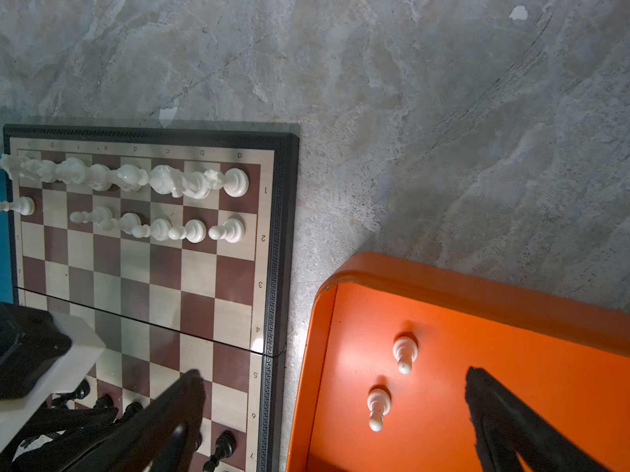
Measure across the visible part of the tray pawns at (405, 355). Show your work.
Actual span: about 2.3 cm
Edge pixels: (405, 335), (405, 374)
Apparent span = 374 - 335 = 39 px
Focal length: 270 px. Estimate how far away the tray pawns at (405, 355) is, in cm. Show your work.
Distance = focal length * actual span / apparent span = 270 * 2.3 / 39 = 15.9 cm
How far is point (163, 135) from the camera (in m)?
0.199
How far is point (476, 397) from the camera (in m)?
0.087
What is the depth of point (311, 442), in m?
0.200
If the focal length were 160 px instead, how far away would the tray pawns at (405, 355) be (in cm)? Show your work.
Distance = focal length * actual span / apparent span = 160 * 2.3 / 39 = 9.4 cm
